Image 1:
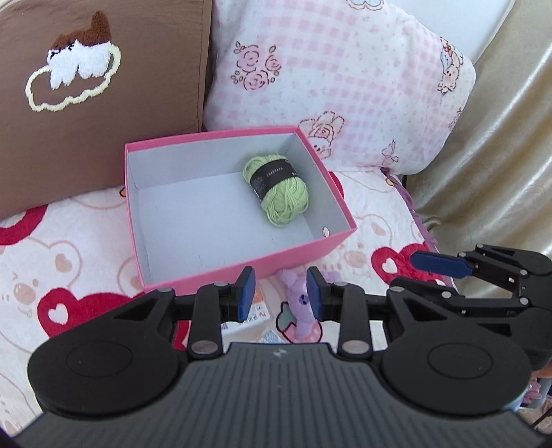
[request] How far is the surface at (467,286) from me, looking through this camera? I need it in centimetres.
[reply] 61.3
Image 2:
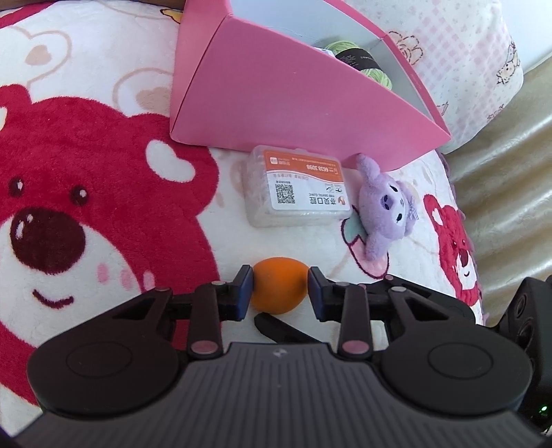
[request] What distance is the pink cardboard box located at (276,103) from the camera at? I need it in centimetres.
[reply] 15.7
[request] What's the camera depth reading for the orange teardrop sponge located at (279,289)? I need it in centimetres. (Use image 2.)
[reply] 14.6
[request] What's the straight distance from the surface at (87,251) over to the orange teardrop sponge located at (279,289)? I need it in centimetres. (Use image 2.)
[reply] 11.7
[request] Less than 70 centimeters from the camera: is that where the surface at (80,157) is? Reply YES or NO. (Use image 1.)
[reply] YES
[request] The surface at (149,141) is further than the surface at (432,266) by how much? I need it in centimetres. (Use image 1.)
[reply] 12.3
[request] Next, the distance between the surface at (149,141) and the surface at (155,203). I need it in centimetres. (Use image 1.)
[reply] 11.2
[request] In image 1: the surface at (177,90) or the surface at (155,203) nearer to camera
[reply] surface at (177,90)
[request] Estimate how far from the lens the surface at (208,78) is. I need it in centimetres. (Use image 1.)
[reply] 36.3
